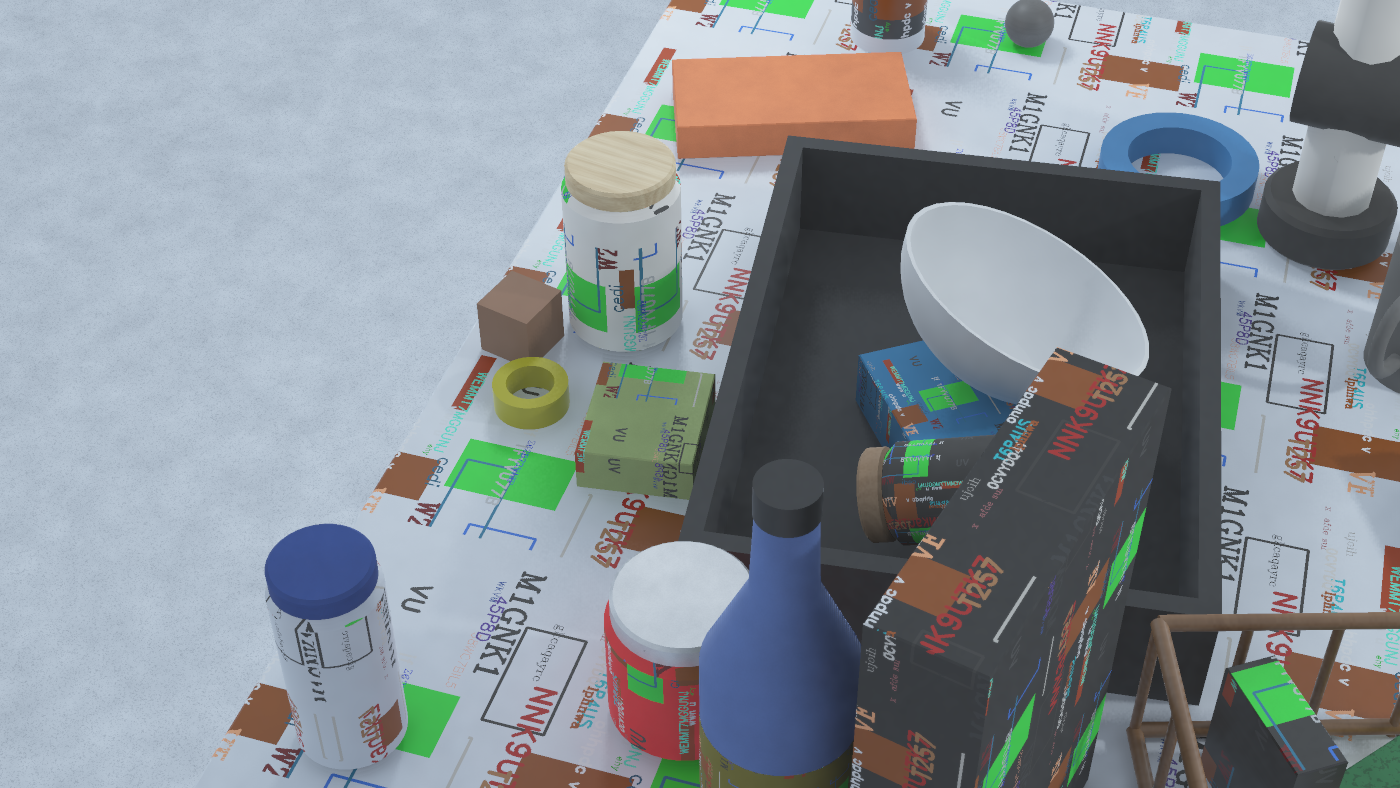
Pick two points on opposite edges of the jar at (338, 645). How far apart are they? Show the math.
True size ≈ 6.0 cm
Edges: (279, 659), (393, 633)
Apparent size = √((393 − 279)² + (659 − 633)²) = 117 px
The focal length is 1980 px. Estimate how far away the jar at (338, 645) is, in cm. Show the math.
Distance from the camera = focal length × true size ÷ apparent size = 1980 × 6.0 ÷ 117 = 101.5 cm
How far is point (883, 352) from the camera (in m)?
1.273
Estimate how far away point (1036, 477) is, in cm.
84.1
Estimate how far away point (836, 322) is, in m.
1.358
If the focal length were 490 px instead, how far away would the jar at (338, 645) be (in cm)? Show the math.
Distance from the camera = focal length × true size ÷ apparent size = 490 × 6.0 ÷ 117 = 25.1 cm
